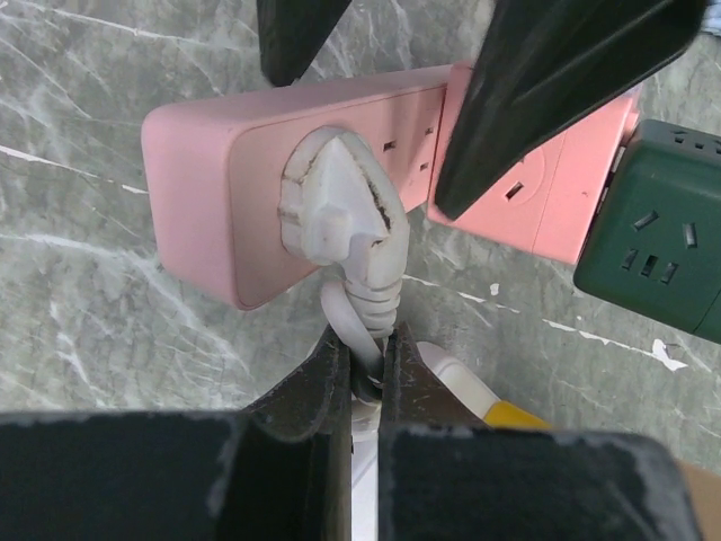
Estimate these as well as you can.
<question>Depth reading at pixel column 683, row 72 (mm)? Digits only.</question>
<answer>300</answer>
<question>Depth reading at pixel column 390, row 404 (mm)? Digits only.</question>
<answer>85</answer>
<question>Depth reading at pixel column 701, row 426 (mm)? Digits only.</question>
<answer>313</answer>
<question>Depth reading at pixel column 675, row 433 (mm)? Digits only.</question>
<answer>310</answer>
